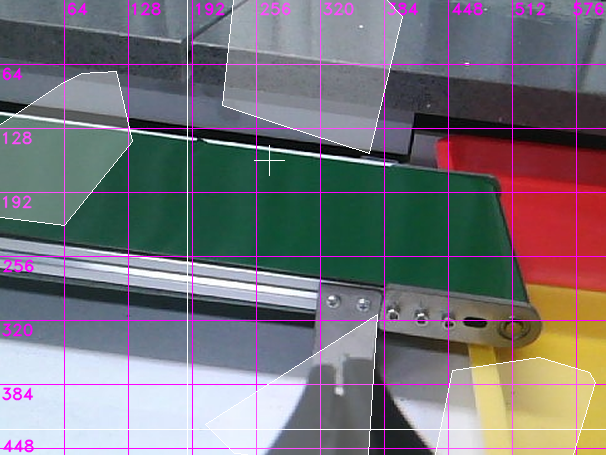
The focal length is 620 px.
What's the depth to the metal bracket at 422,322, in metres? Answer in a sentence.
The depth of the metal bracket at 422,322 is 0.313 m.

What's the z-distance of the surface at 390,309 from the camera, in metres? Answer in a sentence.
The image puts the surface at 390,309 at a depth of 0.311 m.

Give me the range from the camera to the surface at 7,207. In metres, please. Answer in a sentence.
The image puts the surface at 7,207 at a depth of 0.357 m.

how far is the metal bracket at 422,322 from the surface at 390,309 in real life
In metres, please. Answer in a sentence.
distance from the surface at 390,309 to the metal bracket at 422,322 is roughly 0.018 m

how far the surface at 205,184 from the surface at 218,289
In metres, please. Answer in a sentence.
distance from the surface at 205,184 to the surface at 218,289 is roughly 0.096 m

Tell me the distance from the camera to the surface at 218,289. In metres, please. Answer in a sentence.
The distance from the camera to the surface at 218,289 is 0.325 m.

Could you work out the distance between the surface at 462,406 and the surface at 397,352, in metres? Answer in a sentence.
Going straight from the surface at 462,406 to the surface at 397,352 covers 0.052 m.

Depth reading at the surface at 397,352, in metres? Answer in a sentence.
Looking through the camera, the surface at 397,352 is about 0.372 m away.

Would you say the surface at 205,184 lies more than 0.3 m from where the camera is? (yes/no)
yes

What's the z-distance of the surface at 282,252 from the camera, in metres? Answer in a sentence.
From where the picture was taken, the surface at 282,252 is about 0.336 m away.

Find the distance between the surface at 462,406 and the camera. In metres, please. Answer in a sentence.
From the look of it, the surface at 462,406 is 0.337 m from the camera.

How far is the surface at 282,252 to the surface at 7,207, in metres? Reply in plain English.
Straight-line distance, the surface at 282,252 to the surface at 7,207: 0.157 m.

